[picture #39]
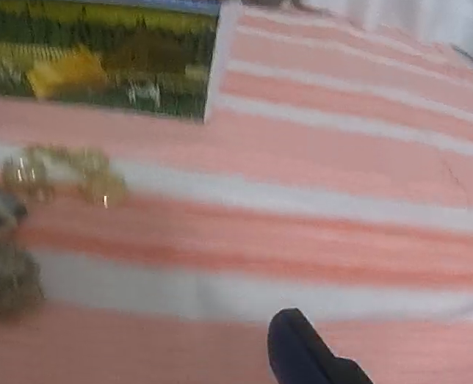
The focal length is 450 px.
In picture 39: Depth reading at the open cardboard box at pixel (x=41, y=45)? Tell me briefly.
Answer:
It's about 10.0 inches away.
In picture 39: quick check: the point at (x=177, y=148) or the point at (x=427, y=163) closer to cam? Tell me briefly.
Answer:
The point at (x=177, y=148).
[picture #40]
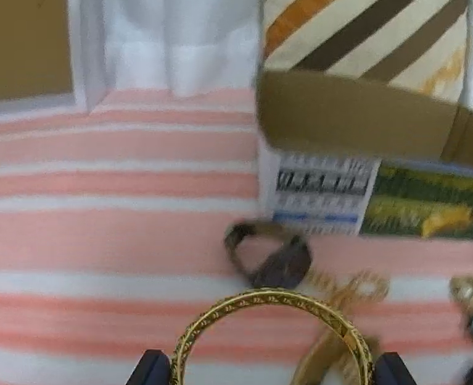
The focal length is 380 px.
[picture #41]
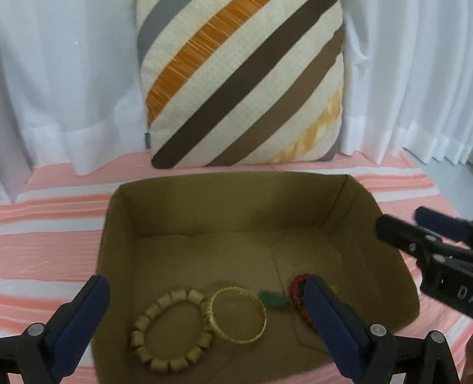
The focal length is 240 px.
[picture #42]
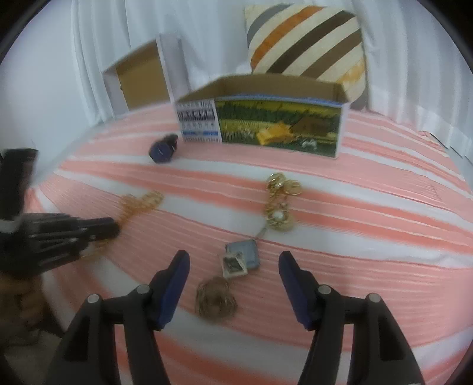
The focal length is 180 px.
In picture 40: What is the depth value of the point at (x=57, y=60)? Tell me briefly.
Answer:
Its depth is about 23.5 inches.
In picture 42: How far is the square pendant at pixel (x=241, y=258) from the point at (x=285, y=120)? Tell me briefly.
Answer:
roughly 7.4 inches
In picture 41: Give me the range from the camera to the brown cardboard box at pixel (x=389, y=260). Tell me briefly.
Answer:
Somewhere near 8.7 inches.
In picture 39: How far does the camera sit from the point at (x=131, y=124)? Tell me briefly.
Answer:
Close to 11.2 inches.
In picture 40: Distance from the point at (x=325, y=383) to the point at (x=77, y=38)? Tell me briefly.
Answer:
Roughly 21.5 inches.
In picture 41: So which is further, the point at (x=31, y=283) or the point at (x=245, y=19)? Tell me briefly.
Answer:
Looks like the point at (x=245, y=19).
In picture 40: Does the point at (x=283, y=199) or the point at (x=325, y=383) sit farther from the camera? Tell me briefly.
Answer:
The point at (x=283, y=199) is the more distant one.
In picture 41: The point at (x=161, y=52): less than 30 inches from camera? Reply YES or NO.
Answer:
YES
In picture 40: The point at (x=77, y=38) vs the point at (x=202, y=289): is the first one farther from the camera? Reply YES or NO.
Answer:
YES
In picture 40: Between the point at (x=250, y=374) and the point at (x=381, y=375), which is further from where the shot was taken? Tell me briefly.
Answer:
The point at (x=250, y=374) sits farther back.
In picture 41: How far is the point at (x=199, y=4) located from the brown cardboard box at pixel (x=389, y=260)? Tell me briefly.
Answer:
Roughly 16.4 inches.
